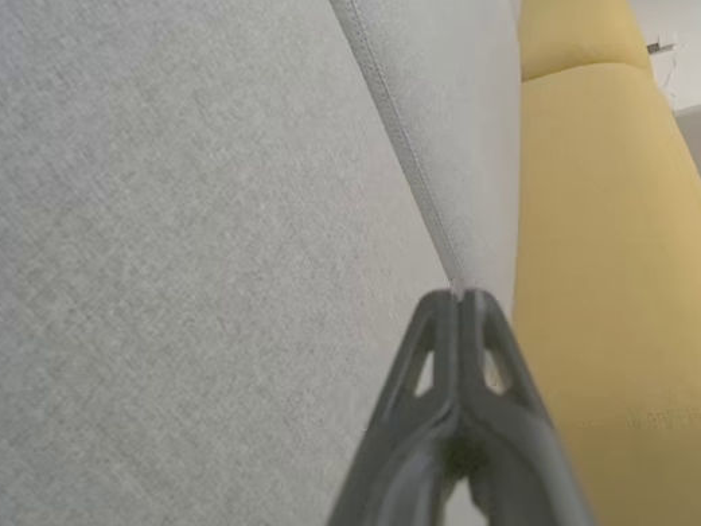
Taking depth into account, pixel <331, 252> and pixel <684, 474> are 666 millimetres apart.
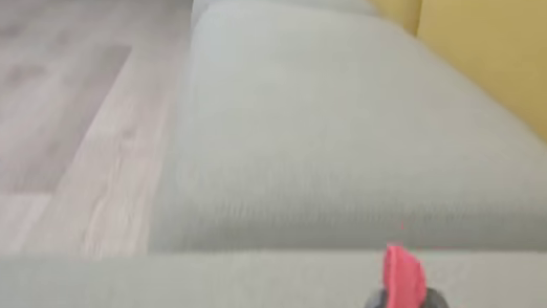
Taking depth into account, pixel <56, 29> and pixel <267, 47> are 1704 millimetres apart.
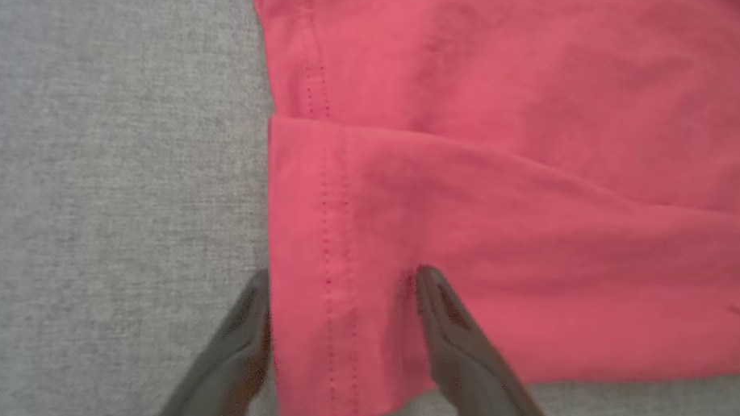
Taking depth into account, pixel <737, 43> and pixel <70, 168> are 291 millimetres apart.
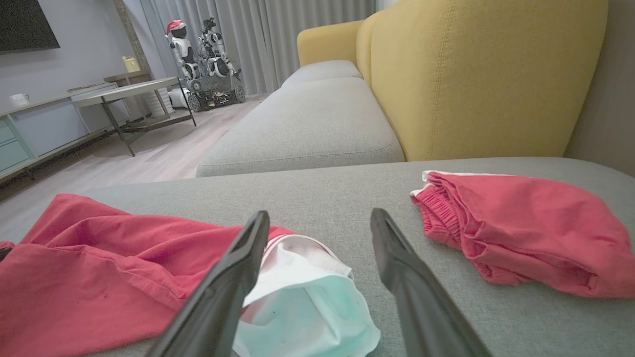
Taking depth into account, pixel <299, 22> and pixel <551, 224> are 3764 millimetres apart.
